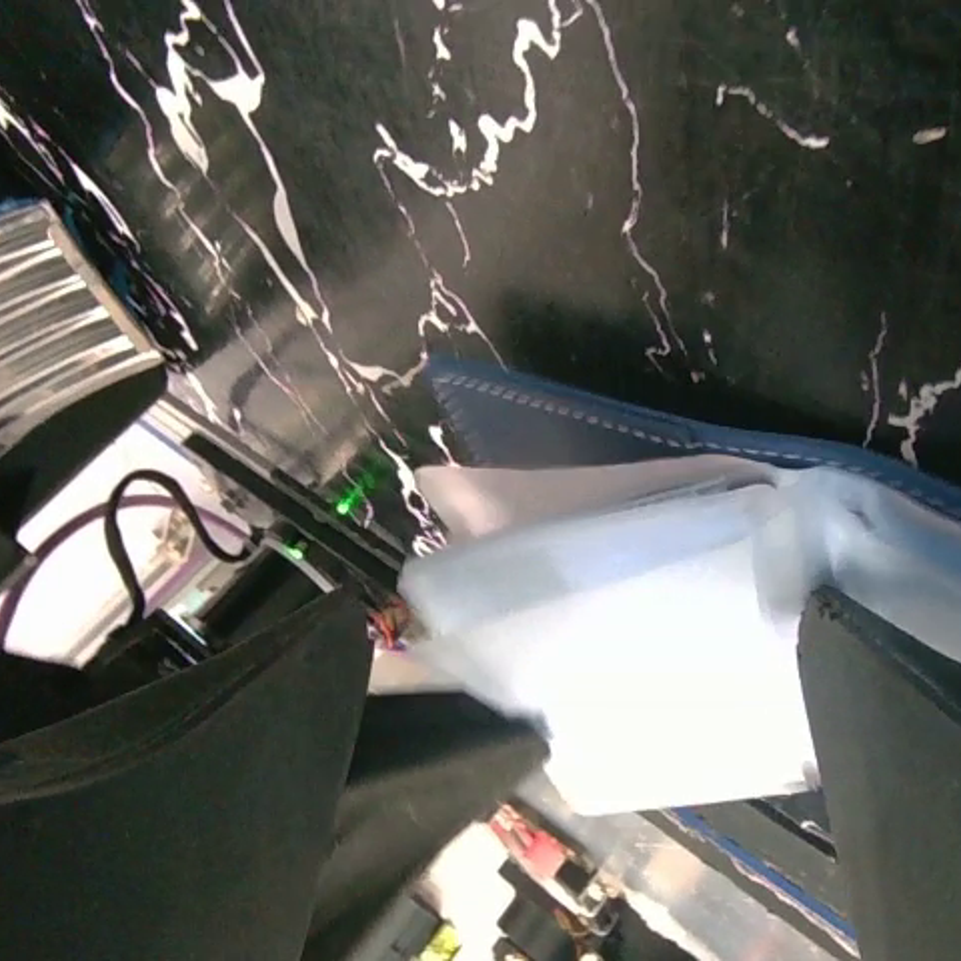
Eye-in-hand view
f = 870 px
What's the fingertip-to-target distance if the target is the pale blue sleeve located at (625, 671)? Approx. 0.6 inches.
